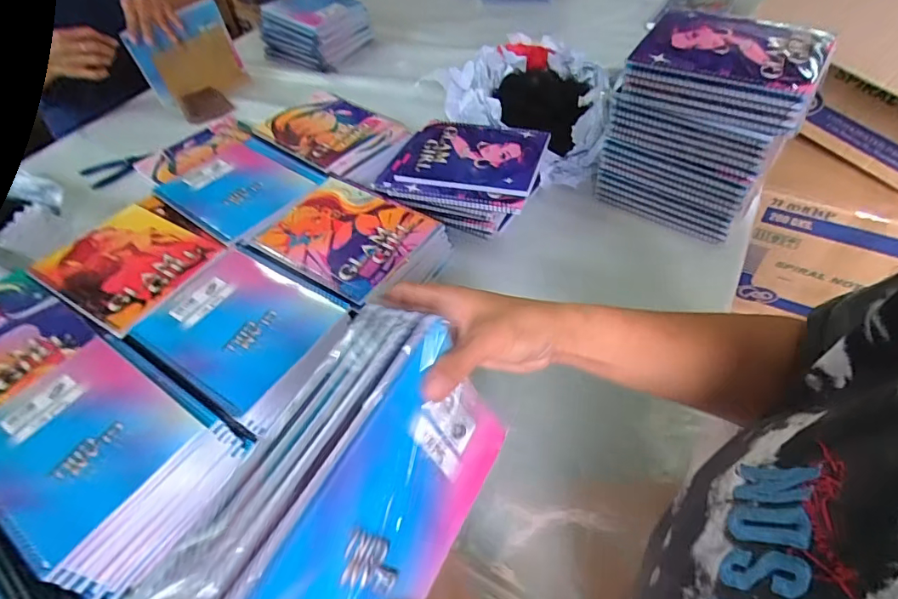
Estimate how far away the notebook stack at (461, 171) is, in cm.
72.9
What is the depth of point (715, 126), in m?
0.576
